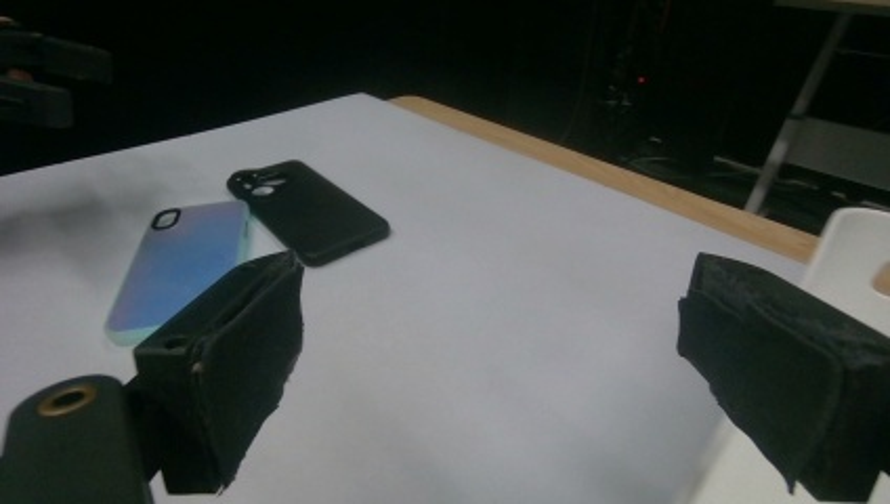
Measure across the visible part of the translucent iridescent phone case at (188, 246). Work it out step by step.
Physical span: about 12.6 cm
Edge pixels: (112, 307), (242, 204)
Span in the image = sqrt((242 - 112)^2 + (307 - 204)^2) = 166 px
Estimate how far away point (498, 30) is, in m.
1.58
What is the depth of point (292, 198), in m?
0.40
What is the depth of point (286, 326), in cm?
8.4
